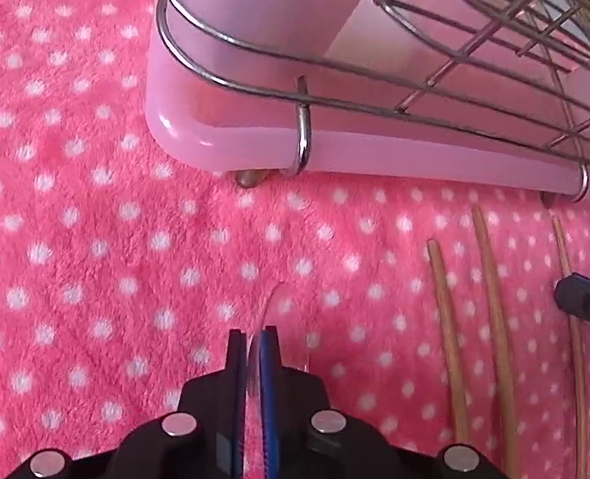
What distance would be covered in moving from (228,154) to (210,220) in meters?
0.032

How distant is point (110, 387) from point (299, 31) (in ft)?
0.417

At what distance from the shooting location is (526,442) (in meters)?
0.185

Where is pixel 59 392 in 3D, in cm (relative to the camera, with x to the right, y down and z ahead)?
(-7.7, 5.1, 11.9)

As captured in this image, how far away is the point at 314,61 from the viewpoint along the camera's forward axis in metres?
0.119

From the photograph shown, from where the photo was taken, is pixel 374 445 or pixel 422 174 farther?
pixel 422 174

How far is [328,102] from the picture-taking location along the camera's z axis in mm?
141

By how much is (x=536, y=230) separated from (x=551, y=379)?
0.088 meters

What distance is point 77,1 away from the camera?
0.510 ft

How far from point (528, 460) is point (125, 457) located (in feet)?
0.695

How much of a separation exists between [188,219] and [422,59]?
13.0 cm

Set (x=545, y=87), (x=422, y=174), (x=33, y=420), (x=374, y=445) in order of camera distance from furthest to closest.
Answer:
(x=422, y=174) > (x=545, y=87) > (x=33, y=420) > (x=374, y=445)

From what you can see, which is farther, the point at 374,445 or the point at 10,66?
the point at 10,66

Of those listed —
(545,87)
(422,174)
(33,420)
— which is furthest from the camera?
(422,174)

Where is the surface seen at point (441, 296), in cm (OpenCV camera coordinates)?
(6.7, 2.6, 18.4)

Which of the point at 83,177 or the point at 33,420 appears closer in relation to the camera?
the point at 33,420

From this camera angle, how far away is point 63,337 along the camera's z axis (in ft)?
0.409

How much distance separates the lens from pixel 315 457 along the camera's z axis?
0.075m

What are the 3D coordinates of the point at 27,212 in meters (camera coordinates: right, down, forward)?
(-0.096, -0.010, 0.131)

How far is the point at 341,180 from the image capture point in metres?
0.182

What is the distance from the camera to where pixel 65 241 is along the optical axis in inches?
5.28

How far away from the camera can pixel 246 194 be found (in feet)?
0.551

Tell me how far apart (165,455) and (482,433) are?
0.540 ft
